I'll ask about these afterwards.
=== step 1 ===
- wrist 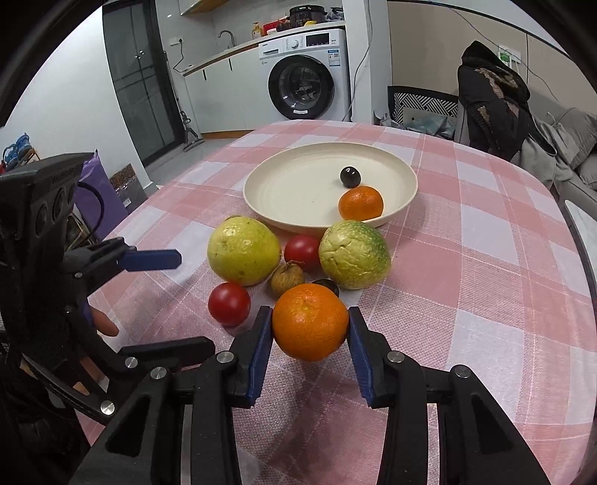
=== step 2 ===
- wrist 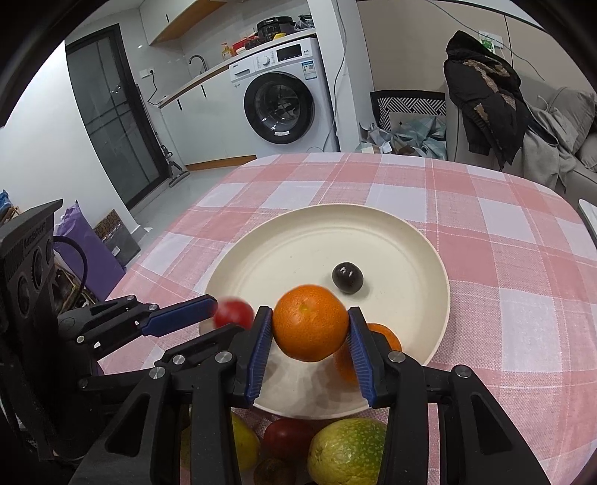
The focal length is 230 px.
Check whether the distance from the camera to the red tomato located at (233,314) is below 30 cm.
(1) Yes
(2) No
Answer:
1
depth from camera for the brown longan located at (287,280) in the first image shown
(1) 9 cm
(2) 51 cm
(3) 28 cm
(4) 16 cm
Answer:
4
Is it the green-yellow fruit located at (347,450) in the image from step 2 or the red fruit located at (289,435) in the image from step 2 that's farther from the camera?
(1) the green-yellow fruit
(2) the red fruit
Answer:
2
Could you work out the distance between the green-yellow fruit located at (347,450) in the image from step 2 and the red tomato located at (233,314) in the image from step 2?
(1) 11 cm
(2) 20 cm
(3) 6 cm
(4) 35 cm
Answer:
1
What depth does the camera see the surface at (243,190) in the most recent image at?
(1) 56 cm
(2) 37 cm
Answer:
2
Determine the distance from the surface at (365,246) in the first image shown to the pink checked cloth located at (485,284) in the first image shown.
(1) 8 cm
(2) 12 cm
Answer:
2
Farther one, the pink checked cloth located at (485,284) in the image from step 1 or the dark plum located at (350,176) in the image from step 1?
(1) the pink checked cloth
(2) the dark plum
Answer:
2
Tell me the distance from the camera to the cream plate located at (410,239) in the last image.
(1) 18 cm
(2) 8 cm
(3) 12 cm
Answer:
1
